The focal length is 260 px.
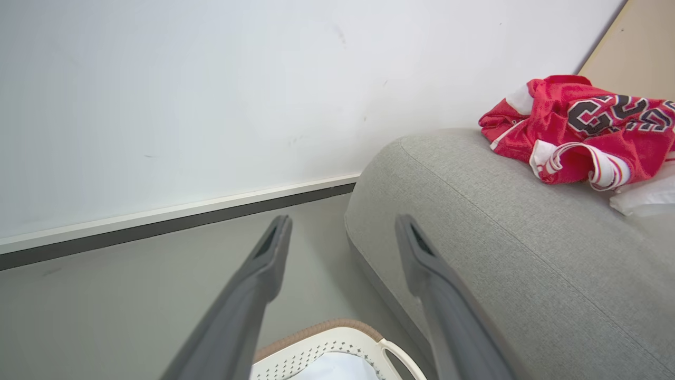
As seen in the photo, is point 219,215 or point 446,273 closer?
point 446,273

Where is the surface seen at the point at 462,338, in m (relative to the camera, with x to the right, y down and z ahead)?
(0.030, 0.033, 0.062)

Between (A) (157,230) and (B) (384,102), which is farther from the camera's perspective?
(B) (384,102)

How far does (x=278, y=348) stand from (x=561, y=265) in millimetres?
358

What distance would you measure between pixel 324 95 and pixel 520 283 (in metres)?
0.501

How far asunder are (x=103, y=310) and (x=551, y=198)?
0.742m

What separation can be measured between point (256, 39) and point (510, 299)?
0.543 metres

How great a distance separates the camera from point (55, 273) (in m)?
0.450

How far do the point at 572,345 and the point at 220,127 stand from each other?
61.5 cm

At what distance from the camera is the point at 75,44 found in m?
0.318

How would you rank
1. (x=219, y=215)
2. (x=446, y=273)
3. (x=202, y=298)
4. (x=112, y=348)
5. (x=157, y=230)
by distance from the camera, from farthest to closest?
(x=219, y=215) > (x=157, y=230) > (x=202, y=298) > (x=112, y=348) > (x=446, y=273)

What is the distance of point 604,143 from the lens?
0.335 m

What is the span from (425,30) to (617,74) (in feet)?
3.322

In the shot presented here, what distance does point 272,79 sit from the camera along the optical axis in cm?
49.4

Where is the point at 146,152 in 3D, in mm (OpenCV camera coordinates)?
(-343, -88, 453)

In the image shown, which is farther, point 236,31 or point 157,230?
point 157,230

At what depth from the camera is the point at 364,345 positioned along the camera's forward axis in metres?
0.379

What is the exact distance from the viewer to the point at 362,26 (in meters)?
0.519

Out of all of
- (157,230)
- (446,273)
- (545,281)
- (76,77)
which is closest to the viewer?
(446,273)

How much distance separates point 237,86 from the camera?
0.467 m

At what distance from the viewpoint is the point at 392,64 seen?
2.035 ft

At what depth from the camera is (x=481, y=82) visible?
2.819 ft

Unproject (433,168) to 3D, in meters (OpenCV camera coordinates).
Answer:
(0.151, -0.051, 0.404)
